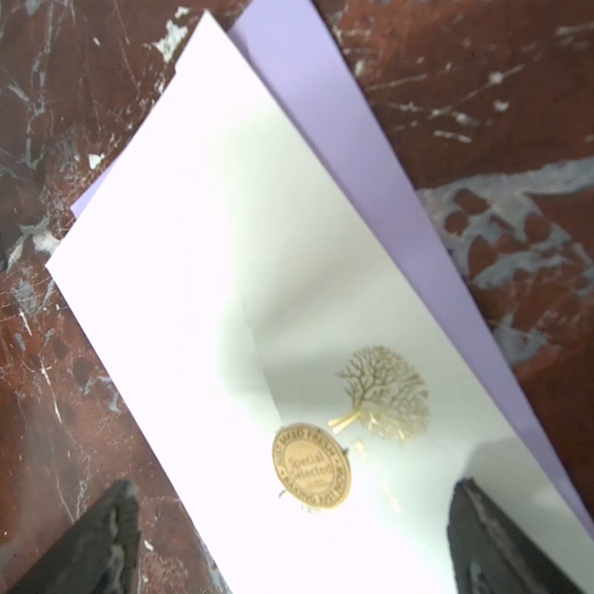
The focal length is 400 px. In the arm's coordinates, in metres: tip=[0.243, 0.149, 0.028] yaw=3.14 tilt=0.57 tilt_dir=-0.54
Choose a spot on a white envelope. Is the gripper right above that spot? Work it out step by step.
White envelope: pixel (230, 282)
Where the gripper would land: (327, 449)
Gap right in the picture: about -0.033 m
Gap up in the picture: about 0.041 m
Picture right, in the arm's axes = (cos(yaw), sin(yaw)) = (cos(3.14), sin(3.14)) = (-1.000, 0.002)
Picture up, in the arm's axes = (-sin(yaw), cos(yaw)) = (-0.002, -1.000)
Move = gap right * picture right + gap up * picture up = -0.033 * (-1.000, 0.002) + 0.041 * (-0.002, -1.000) = (0.033, -0.041) m
Target = tip + move = (0.243, 0.149) + (0.033, -0.041) = (0.276, 0.108) m
Distance to move = sqrt(0.033^2 + (-0.041)^2) = 0.053 m
Lined up (within 0.02 m)? 0.053 >= 0.02, so no
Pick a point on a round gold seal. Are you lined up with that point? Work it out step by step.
Round gold seal: pixel (309, 459)
Where the gripper would land: (327, 449)
Gap right in the picture: about -0.005 m
Gap up in the picture: about -0.005 m
Picture right, in the arm's axes = (cos(yaw), sin(yaw)) = (cos(3.14), sin(3.14)) = (-1.000, 0.002)
Picture up, in the arm's axes = (-sin(yaw), cos(yaw)) = (-0.002, -1.000)
Move = gap right * picture right + gap up * picture up = -0.005 * (-1.000, 0.002) + (-0.005) * (-0.002, -1.000) = (0.005, 0.005) m
Target = tip + move = (0.243, 0.149) + (0.005, 0.005) = (0.248, 0.154) m
Distance to move = sqrt(0.005^2 + 0.005^2) = 0.007 m
Lined up (within 0.02 m)? 0.007 < 0.02, so yes
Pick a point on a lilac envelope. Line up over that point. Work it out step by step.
Lilac envelope: pixel (281, 36)
Where the gripper would land: (327, 449)
Gap right in the picture: about -0.015 m
Gap up in the picture: about 0.103 m
Picture right, in the arm's axes = (cos(yaw), sin(yaw)) = (cos(3.14), sin(3.14)) = (-1.000, 0.002)
Picture up, in the arm's axes = (-sin(yaw), cos(yaw)) = (-0.002, -1.000)
Move = gap right * picture right + gap up * picture up = -0.015 * (-1.000, 0.002) + 0.103 * (-0.002, -1.000) = (0.015, -0.103) m
Target = tip + move = (0.243, 0.149) + (0.015, -0.103) = (0.258, 0.046) m
Distance to move = sqrt(0.015^2 + (-0.103)^2) = 0.104 m
Lined up before the move (within 0.02 m)? 0.104 >= 0.02, so no
